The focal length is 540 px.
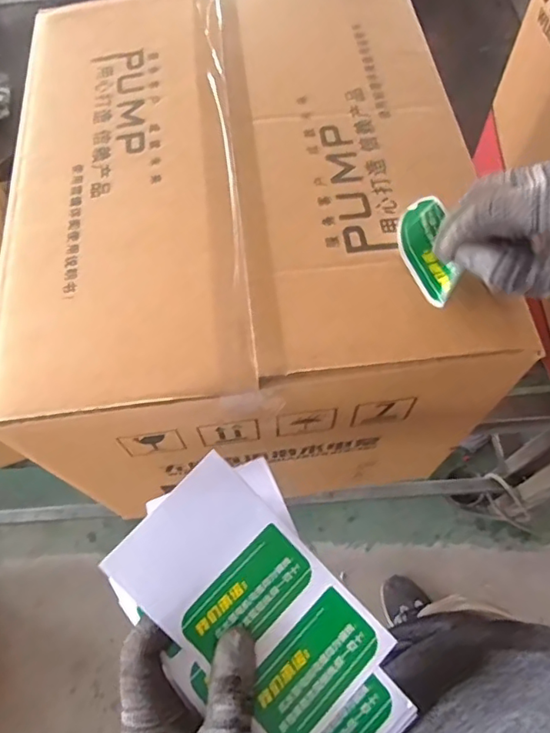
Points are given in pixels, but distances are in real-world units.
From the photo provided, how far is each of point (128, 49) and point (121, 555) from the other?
1.448ft

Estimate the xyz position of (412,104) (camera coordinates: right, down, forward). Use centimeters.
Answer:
(11.5, -22.0, 45.5)

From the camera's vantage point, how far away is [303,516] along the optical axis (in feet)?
4.619

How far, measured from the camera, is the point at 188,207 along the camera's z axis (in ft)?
1.350

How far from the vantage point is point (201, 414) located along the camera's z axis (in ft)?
1.234

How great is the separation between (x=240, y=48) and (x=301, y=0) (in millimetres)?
102

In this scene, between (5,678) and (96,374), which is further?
(5,678)

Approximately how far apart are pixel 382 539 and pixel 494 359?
1.133 metres

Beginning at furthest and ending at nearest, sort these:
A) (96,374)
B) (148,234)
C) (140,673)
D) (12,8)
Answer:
1. (12,8)
2. (148,234)
3. (96,374)
4. (140,673)

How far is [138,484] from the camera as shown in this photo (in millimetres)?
516

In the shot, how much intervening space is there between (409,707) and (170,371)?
24.5cm

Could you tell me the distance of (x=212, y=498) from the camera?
13.42 inches

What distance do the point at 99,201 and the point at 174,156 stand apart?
0.231 feet

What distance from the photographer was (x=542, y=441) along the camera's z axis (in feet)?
3.776

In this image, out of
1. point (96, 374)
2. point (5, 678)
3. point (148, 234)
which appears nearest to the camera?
point (96, 374)

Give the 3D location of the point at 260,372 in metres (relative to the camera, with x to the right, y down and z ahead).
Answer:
(-0.010, 0.004, 0.349)

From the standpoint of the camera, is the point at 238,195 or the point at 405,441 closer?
the point at 238,195

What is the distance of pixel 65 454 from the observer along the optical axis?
40.1 cm

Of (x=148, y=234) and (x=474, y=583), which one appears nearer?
(x=148, y=234)

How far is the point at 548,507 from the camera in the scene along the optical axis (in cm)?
141.7

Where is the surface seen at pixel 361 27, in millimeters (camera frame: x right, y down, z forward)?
(80, -318, 502)

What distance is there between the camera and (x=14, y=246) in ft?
1.331

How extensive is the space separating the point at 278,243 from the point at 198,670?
0.283 meters
